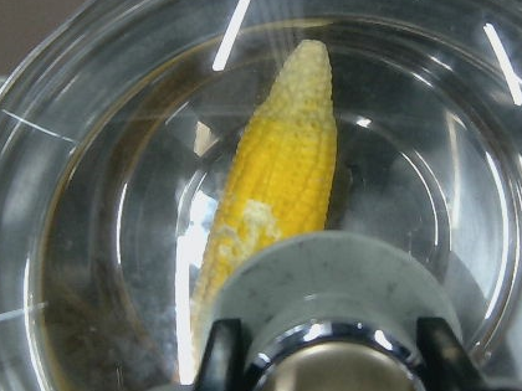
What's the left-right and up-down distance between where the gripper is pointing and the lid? 3.2 inches right / 1.8 inches up
